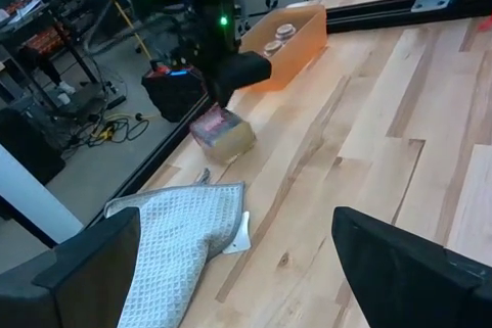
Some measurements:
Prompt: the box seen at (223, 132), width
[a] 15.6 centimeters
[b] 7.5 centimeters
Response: b

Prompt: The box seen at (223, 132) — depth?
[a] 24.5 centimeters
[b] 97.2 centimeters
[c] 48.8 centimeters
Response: c

